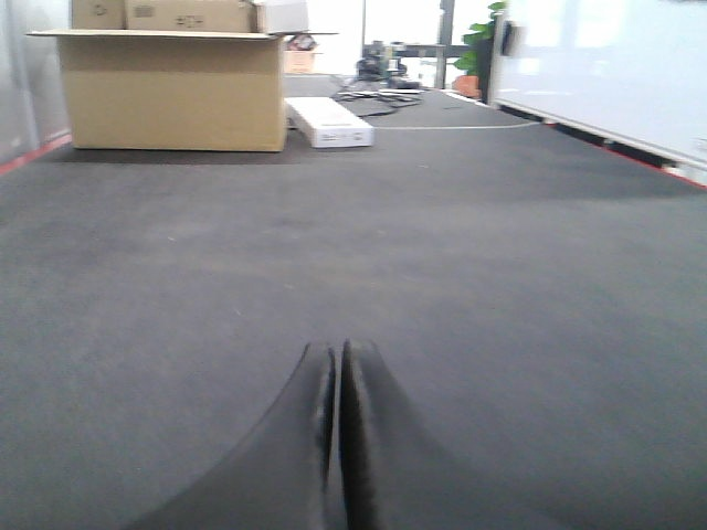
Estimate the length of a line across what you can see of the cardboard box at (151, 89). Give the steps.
True span ≈ 45.5 cm
Edges: (64, 88), (282, 92)
Span in the image = √((282 − 64)² + (92 − 88)²) = 218 px
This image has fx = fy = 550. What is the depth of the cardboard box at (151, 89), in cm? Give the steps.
Distance from the camera = focal length × true span / span in the image = 550 × 45.5 / 218 = 114.8 cm
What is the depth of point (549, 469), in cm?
35.1
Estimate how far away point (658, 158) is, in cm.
118.0
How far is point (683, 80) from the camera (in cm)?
109.3
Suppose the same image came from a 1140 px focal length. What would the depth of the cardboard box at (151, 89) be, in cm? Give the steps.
Distance from the camera = focal length × true span / span in the image = 1140 × 45.5 / 218 = 237.9 cm
